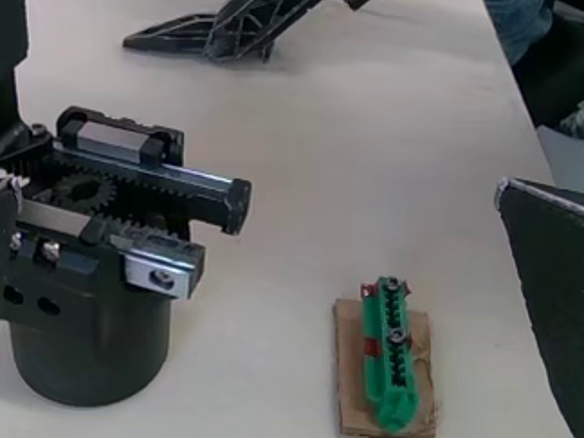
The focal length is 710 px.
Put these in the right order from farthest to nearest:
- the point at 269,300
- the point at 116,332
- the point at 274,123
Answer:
the point at 274,123 → the point at 269,300 → the point at 116,332

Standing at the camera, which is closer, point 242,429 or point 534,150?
point 242,429

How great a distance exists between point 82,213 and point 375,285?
10.5 centimetres

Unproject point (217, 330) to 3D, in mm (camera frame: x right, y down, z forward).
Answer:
(-24, 36, 231)

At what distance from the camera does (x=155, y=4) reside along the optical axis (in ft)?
1.330

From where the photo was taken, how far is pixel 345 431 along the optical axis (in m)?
0.208

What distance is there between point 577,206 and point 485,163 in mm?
234

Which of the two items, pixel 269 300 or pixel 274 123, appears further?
pixel 274 123

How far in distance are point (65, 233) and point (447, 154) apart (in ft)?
0.651

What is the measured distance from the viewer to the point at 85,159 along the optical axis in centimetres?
18.9

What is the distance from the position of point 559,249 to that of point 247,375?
0.142 metres

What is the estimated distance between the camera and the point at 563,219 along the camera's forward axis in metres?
0.091

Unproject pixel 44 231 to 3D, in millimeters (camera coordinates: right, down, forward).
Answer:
(-59, 3, 165)

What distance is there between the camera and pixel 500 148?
325 millimetres

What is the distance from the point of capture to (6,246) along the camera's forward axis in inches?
3.68

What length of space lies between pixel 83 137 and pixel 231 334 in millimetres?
80

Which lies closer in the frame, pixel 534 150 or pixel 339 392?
pixel 339 392

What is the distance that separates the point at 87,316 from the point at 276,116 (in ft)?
0.572

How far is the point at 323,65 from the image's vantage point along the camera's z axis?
36.5cm

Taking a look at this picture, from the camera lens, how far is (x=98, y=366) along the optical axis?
190mm

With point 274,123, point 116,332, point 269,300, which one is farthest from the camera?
point 274,123

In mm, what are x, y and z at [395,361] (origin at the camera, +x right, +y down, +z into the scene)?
(30, 42, 219)

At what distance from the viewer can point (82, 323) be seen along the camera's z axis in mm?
175
